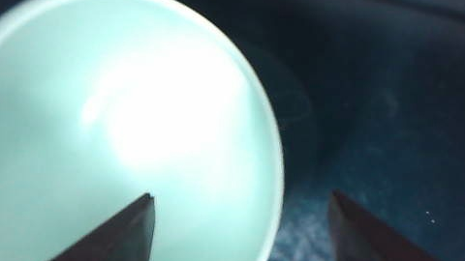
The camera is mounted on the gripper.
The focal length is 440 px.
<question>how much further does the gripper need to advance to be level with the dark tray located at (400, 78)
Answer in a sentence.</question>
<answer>The forward offset of the dark tray from the gripper's fingertips along the tool axis is 2.3 inches.</answer>
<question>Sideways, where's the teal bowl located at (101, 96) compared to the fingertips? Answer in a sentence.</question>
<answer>Taken left-right from the claw, the teal bowl is located 2.4 inches left.</answer>
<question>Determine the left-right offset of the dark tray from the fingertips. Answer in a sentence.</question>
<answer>The TCP must translate sideways to align with the dark tray, by 2.4 inches right.</answer>
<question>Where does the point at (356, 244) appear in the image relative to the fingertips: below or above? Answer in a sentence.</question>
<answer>In the image, the point at (356, 244) is below the fingertips.</answer>
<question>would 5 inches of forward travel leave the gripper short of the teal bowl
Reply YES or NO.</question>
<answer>NO</answer>
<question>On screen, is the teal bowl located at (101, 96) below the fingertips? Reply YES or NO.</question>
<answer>NO.</answer>
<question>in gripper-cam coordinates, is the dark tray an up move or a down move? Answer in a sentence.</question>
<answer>In the camera picture, the vertical way to aim at the dark tray is up.</answer>
